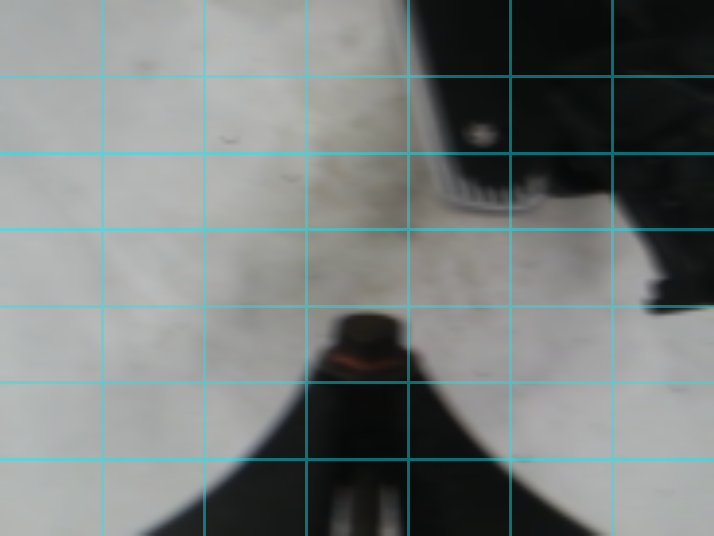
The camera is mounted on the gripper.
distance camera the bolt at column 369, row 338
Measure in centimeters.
10.3
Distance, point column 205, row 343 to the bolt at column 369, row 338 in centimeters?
15.6
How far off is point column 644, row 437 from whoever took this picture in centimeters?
24.6
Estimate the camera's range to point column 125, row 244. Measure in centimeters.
24.6
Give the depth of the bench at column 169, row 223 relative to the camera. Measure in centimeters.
24.8
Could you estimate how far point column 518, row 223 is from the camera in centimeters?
25.9
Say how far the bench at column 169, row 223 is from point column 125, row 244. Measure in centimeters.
2.1
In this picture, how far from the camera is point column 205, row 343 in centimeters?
24.1
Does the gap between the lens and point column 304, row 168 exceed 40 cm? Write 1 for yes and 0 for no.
0
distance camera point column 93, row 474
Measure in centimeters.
22.9
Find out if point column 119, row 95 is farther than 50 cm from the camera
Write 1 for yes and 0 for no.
0
